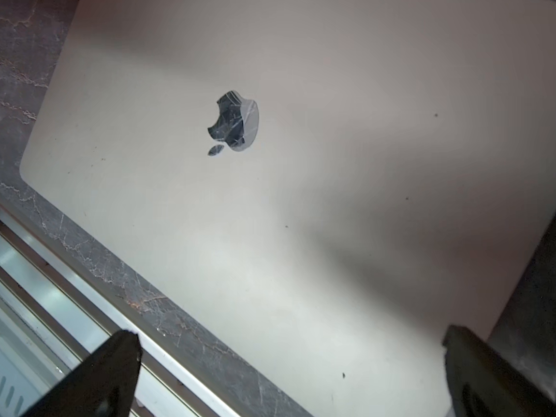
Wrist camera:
[request] How far is the laptop @ x=322, y=115 from the tool's pointing line, up or down, in the wrist camera image, in cm?
[reply] up by 3.1 cm
